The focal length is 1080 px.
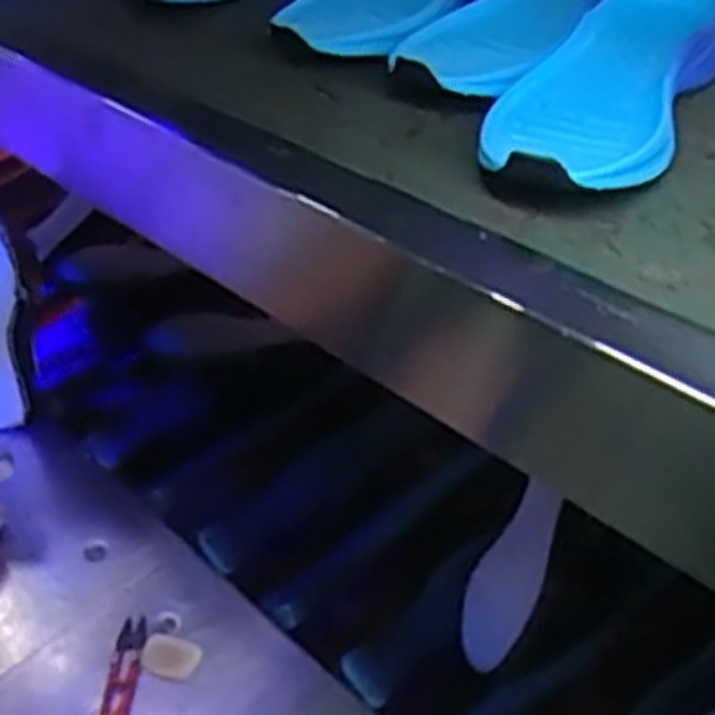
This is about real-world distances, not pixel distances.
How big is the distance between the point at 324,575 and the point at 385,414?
0.593 feet

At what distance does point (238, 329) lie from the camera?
1141 mm

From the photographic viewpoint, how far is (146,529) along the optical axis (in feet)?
3.34

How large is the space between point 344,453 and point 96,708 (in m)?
0.35

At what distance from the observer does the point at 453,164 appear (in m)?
0.60

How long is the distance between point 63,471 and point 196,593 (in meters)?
0.23

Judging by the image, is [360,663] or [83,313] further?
[83,313]

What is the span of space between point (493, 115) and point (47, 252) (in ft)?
3.21

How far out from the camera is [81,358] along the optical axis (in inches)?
52.78

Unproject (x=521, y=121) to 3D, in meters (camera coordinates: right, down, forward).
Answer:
(0.091, -0.132, 0.601)

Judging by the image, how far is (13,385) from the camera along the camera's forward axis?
1.05m

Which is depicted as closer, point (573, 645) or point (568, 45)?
point (568, 45)

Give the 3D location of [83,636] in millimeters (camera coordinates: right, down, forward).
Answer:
(-224, 227, 895)

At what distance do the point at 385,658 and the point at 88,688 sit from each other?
241 millimetres

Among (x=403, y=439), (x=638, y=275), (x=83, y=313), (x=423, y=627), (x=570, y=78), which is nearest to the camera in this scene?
(x=638, y=275)

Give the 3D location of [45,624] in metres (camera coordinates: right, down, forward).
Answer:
(-0.261, 0.222, 0.915)

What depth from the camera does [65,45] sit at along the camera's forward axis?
2.872ft

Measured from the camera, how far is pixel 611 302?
48.1cm

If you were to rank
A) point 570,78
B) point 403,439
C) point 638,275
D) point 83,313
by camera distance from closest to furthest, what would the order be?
point 638,275
point 570,78
point 403,439
point 83,313

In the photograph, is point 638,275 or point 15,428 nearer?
point 638,275

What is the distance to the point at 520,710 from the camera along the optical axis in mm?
867

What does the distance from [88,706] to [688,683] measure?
18.09 inches

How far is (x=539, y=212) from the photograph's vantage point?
0.55 metres
